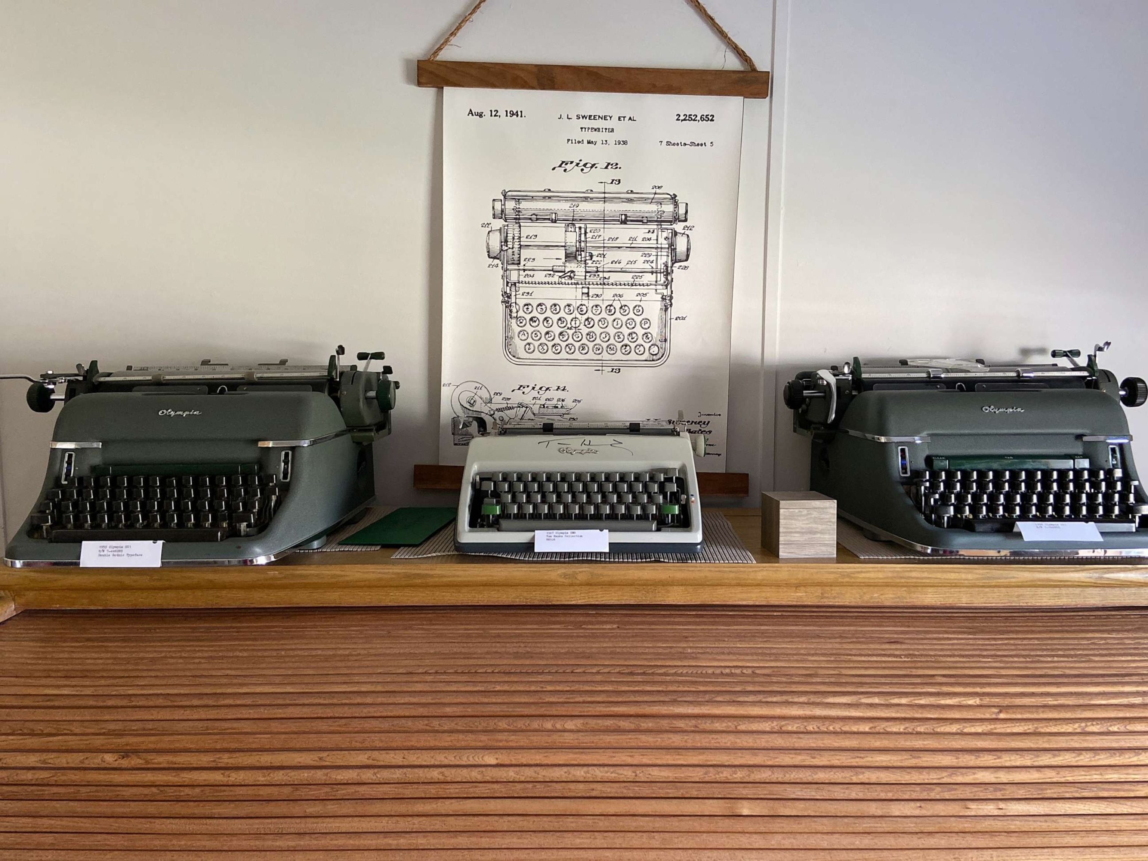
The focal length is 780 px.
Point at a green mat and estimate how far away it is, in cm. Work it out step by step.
Position in the image: (403, 527)
Opposite edges: (339, 542), (453, 515)
Span in pixels = √((453 - 339)² + (542 - 515)²) = 117 px
Real span ≈ 16.4 cm
Depth = focal length · real span / span in pixels = 780 · 16.4 / 117 = 109.3 cm
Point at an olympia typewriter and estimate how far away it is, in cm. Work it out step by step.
Position in the image: (581, 485)
Opposite edges: (464, 488), (696, 483)
Span in pixels = √((696 - 464)² + (488 - 483)²) = 232 px
Real span ≈ 29.6 cm
Depth = focal length · real span / span in pixels = 780 · 29.6 / 232 = 99.5 cm
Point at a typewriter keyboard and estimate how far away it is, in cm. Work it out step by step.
Position in the image: (160, 504)
Opposite edges: (33, 513), (281, 497)
Span in pixels = √((281 - 33)² + (513 - 497)²) = 249 px
Real span ≈ 30.0 cm
Depth = focal length · real span / span in pixels = 780 · 30.0 / 249 = 94.0 cm
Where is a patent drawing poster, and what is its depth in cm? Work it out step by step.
Position in the image: (588, 261)
Opposite edges: (574, 419), (602, 95)
Span in pixels = √((602 - 574)² + (419 - 95)²) = 325 px
Real span ≈ 51.9 cm
Depth = focal length · real span / span in pixels = 780 · 51.9 / 325 = 124.6 cm
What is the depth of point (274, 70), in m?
1.216
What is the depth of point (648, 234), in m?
1.240
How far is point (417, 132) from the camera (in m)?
1.227
